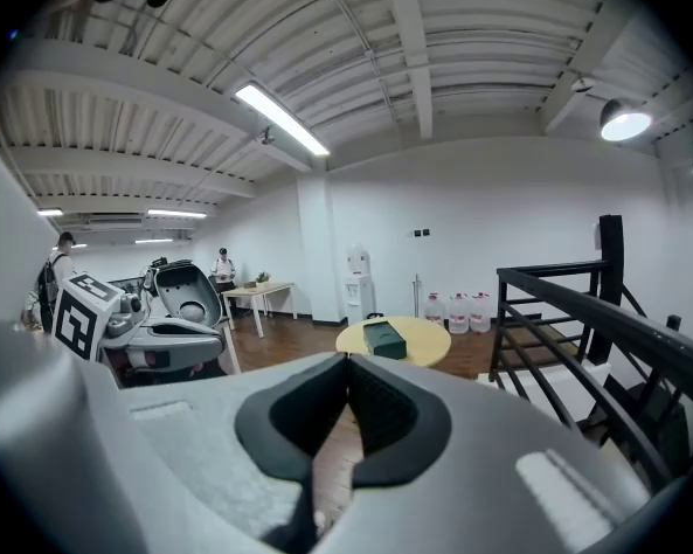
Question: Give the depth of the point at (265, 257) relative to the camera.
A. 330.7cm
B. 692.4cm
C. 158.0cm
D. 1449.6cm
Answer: A

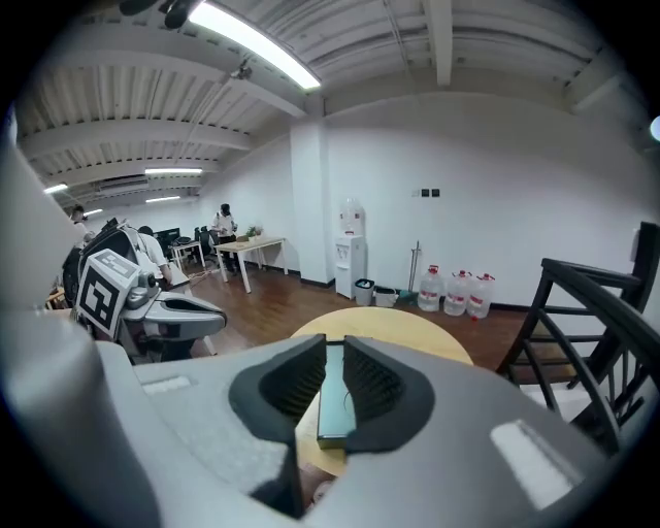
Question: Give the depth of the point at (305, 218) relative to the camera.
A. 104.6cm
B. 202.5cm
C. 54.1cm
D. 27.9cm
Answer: B

